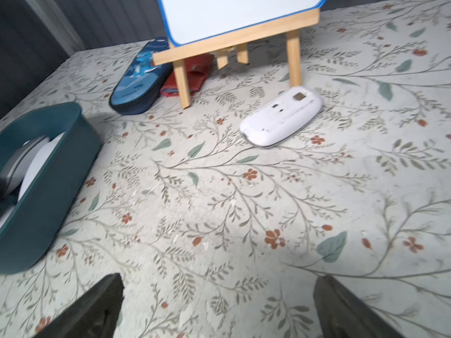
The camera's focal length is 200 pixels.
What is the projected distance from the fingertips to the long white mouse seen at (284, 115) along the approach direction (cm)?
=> That'd be 19.0 centimetres.
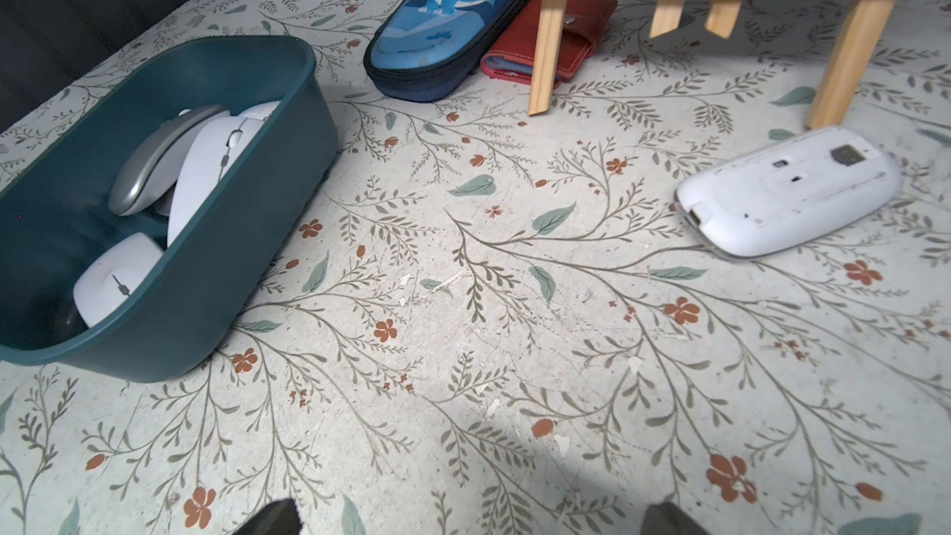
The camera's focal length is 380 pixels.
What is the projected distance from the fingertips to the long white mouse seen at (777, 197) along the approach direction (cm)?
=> That'd be 13.2 centimetres.
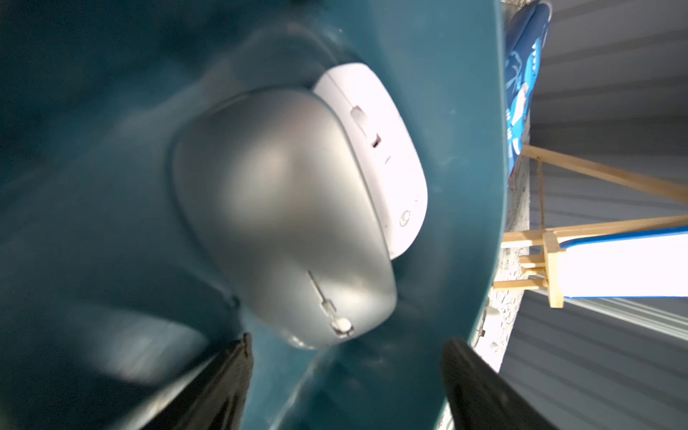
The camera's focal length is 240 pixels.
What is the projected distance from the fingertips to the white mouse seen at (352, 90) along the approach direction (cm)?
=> That'd be 4.8 centimetres.
